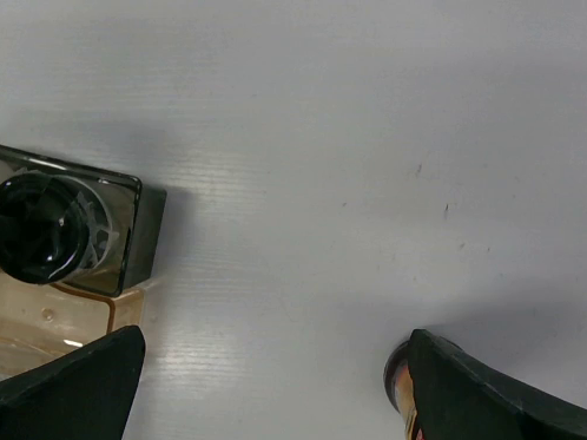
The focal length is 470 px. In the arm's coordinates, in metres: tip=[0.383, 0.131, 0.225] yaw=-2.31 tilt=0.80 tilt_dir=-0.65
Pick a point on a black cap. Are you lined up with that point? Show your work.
Black cap: at (33, 229)
Going straight down, the gripper lands at: (309, 281)
Error right in the image: about -0.142 m
Error up in the image: about 0.037 m
Image right, in the arm's axes = (cos(yaw), sin(yaw)) = (cos(-2.31), sin(-2.31)) = (-0.674, -0.739)
Image up, in the arm's axes = (-sin(yaw), cos(yaw)) = (0.739, -0.674)
Move = error right * image right + error up * image up = -0.142 * (-0.674, -0.739) + 0.037 * (0.739, -0.674) = (0.123, 0.080) m
New position = tip + move = (0.383, 0.131) + (0.123, 0.080) = (0.506, 0.211) m
Length of the move = sqrt(0.123^2 + 0.080^2) = 0.147 m
Lined up (within 0.02 m)? 0.147 >= 0.02, so no
